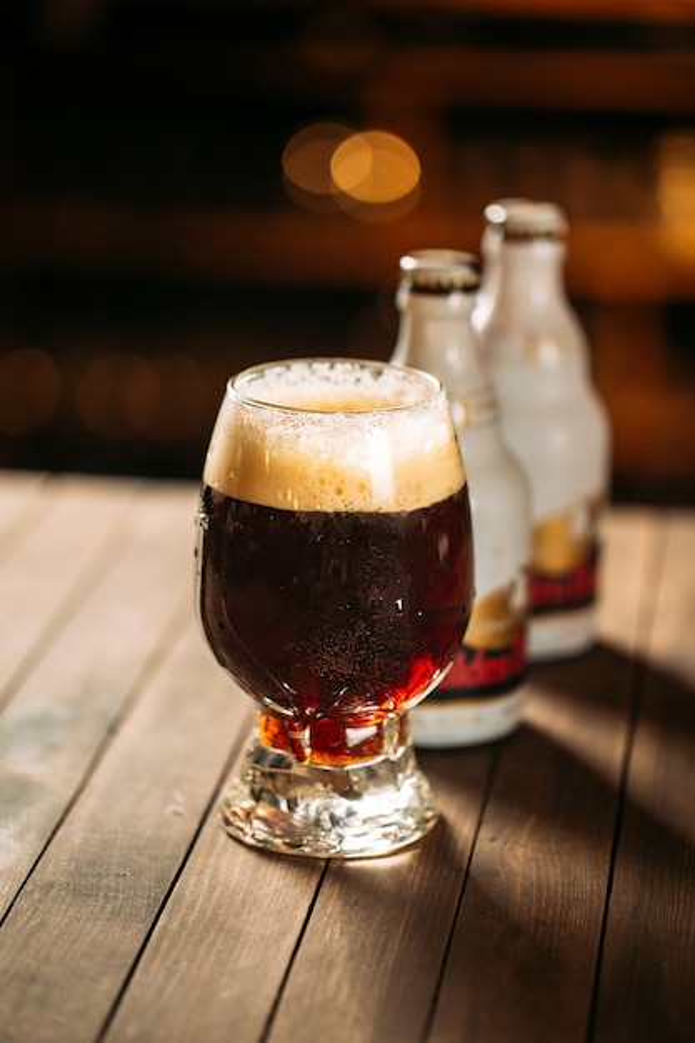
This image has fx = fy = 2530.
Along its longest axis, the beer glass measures 160 mm.
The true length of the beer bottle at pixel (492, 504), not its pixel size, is 175 mm.
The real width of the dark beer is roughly 85 mm.
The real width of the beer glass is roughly 86 mm.
